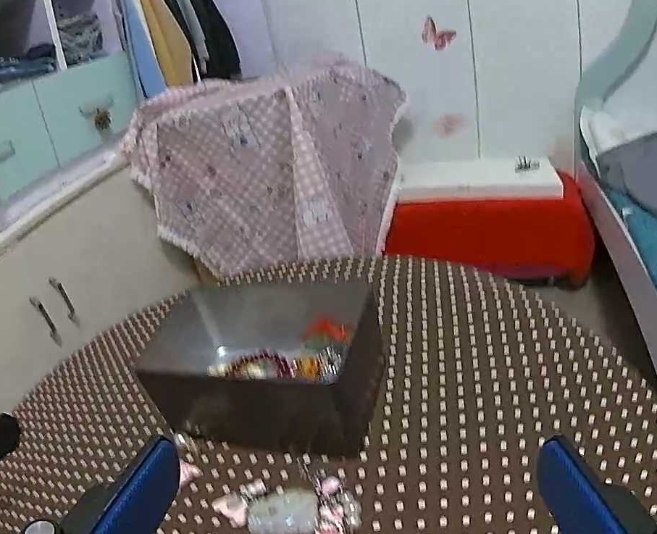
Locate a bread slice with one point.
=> I'd need a view that shows the bread slice, and this one doesn't.
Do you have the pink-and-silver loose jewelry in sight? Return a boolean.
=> true
